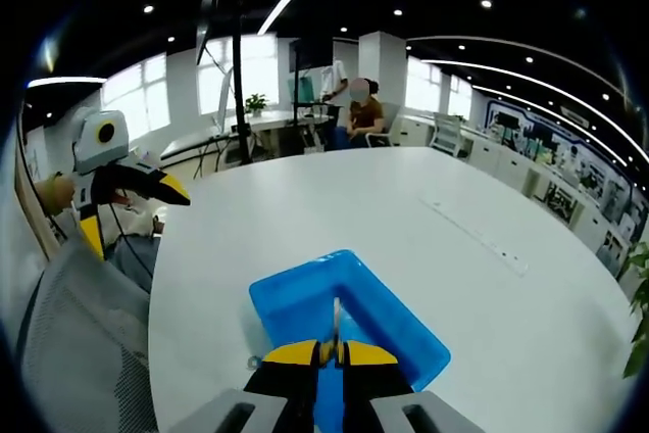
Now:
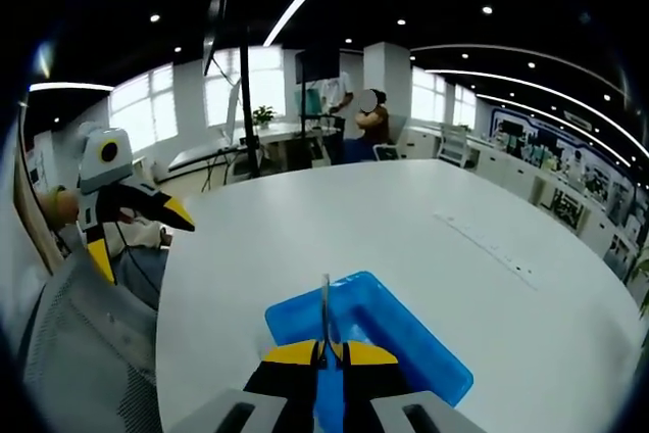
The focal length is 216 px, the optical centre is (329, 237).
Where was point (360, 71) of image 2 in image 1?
[355, 60]
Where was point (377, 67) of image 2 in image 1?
[372, 56]
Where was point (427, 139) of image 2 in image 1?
[420, 128]
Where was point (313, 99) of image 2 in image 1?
[306, 87]
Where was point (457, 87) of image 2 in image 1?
[453, 78]
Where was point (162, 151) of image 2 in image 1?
[155, 141]
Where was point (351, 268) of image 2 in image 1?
[334, 246]
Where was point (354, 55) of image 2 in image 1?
[349, 44]
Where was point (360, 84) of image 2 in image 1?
[355, 72]
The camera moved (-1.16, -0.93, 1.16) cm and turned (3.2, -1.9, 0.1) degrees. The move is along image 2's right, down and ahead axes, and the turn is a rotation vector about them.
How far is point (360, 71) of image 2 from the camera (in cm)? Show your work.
Same point in image 1: (355, 60)
Lens distortion: too large to triangulate
Depth by eye ~ 354.3 cm
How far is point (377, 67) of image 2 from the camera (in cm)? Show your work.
Same point in image 1: (372, 56)
Lens distortion: too large to triangulate
Depth by eye ~ 286.6 cm
